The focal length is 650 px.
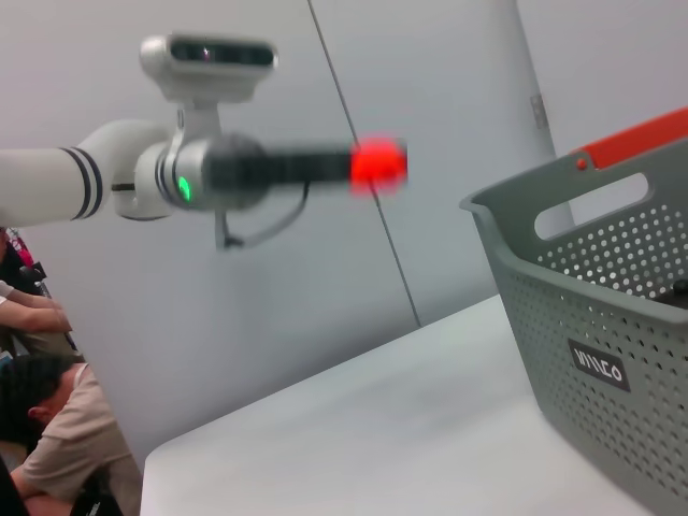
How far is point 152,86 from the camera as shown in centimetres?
75.9

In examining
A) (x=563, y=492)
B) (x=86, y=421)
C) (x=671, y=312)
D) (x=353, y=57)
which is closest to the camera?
(x=671, y=312)

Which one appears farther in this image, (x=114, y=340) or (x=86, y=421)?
(x=86, y=421)

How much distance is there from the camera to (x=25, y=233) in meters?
0.75

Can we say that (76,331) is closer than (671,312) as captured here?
No

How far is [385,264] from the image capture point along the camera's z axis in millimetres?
866

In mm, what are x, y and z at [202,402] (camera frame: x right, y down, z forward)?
(-188, 179, 830)

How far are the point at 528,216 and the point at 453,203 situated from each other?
1.046 feet

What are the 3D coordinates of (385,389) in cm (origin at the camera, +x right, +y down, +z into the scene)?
(3.8, 14.1, 71.6)

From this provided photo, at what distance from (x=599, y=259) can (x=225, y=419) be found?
47.1 centimetres

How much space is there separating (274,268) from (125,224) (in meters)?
0.19

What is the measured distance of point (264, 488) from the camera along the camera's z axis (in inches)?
23.78

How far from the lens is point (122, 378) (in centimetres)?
80.1

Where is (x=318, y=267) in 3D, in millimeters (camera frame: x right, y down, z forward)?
(-42, 8, 844)

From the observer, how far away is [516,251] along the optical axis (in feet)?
1.84

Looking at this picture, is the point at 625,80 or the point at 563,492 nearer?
the point at 563,492

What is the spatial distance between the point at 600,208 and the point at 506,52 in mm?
237

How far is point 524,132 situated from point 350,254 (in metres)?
0.29

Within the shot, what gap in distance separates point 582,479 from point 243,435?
390 mm

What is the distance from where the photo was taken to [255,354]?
839 mm

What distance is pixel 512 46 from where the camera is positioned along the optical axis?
0.85 m

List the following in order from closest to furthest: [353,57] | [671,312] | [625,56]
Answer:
[671,312], [625,56], [353,57]

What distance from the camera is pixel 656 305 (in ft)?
1.03
